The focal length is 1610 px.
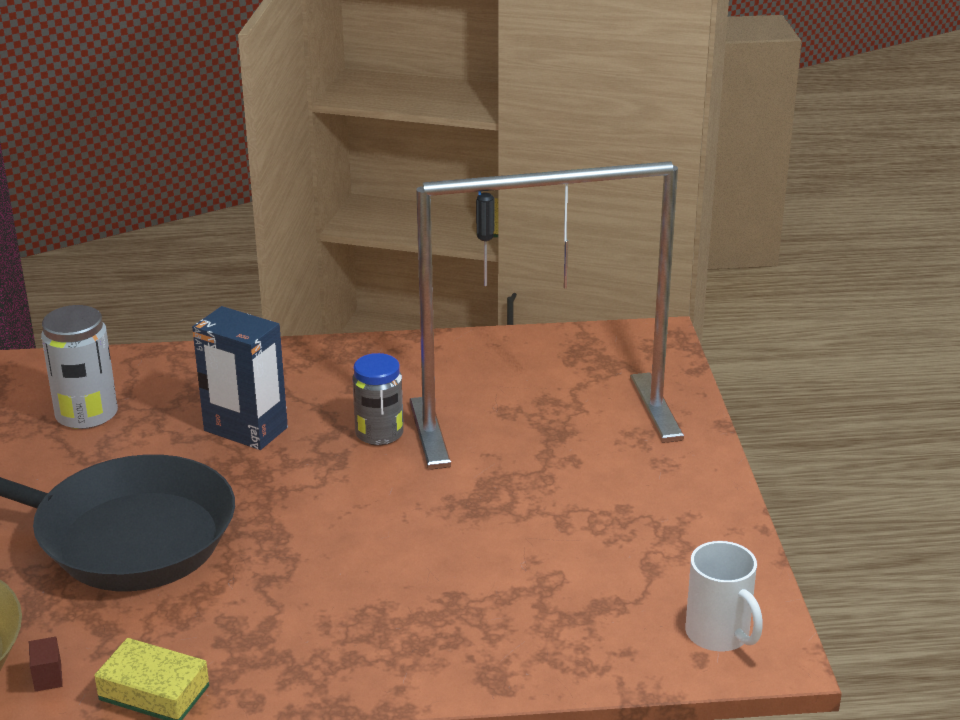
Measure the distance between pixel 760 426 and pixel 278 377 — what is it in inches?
69.73

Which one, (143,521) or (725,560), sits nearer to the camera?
(725,560)

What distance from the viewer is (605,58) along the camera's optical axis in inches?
98.81

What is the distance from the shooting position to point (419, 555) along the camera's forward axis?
1.94m

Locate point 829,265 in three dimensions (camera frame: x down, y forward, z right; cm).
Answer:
(-25.2, 429.4, 93.3)

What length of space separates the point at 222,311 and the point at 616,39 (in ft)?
2.61

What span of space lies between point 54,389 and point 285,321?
0.56 meters

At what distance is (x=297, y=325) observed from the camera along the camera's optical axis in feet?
8.94

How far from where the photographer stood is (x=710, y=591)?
1749 mm

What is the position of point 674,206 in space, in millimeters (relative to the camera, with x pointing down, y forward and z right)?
(-194, 2037, 246)

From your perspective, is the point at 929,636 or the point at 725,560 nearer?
the point at 725,560

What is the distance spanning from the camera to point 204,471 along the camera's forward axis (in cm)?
201.8

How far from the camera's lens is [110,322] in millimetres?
4052

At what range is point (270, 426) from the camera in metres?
2.13

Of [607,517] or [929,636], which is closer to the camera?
[607,517]

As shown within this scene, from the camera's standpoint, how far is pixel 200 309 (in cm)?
410.6

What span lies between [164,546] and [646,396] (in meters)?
0.69
